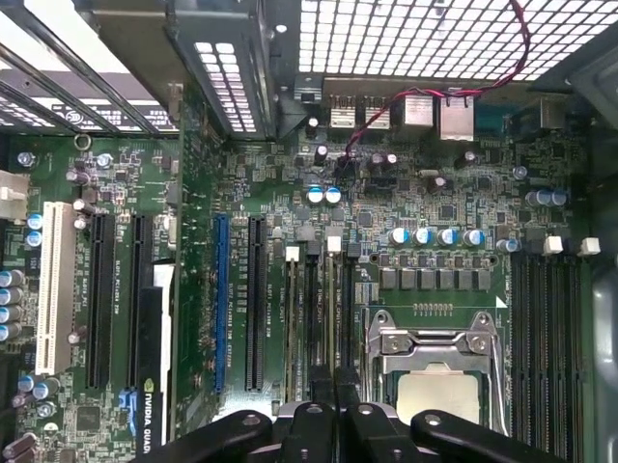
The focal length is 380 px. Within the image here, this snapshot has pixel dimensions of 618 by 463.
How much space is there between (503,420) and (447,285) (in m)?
0.078

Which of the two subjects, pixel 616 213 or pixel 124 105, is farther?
pixel 616 213

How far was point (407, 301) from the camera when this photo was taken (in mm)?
208

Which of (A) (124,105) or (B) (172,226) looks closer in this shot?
(A) (124,105)

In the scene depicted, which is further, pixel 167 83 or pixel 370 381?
pixel 370 381

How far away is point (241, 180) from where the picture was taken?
0.209 metres

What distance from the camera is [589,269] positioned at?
0.212m

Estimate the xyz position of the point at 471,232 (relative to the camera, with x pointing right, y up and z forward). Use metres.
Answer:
(0.088, 0.002, 0.203)

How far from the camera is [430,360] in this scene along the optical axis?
0.658 feet

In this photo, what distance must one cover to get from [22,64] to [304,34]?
0.100m

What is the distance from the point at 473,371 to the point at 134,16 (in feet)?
0.703

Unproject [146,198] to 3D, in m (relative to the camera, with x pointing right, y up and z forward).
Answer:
(-0.087, 0.021, 0.206)

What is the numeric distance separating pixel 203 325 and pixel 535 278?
17.5 centimetres

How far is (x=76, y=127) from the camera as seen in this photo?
7.76 inches

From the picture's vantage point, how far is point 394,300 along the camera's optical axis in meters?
0.208

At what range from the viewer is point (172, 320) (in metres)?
0.137

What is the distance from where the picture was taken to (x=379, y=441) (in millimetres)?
97

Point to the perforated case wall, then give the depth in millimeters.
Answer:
[415,38], 145 millimeters
